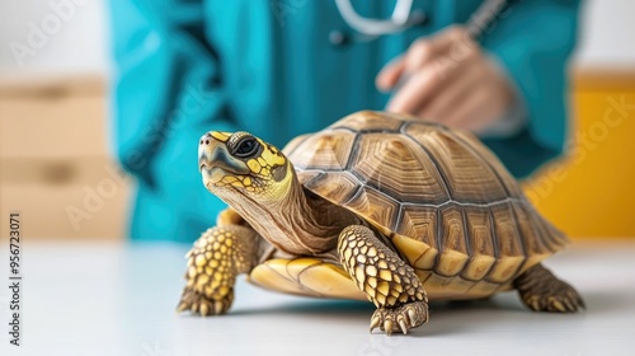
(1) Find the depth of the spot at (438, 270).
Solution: ~86.4 cm
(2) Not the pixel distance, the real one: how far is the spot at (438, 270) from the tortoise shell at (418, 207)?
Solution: ~4.1 cm
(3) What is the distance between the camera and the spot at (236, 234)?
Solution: ~91.6 cm
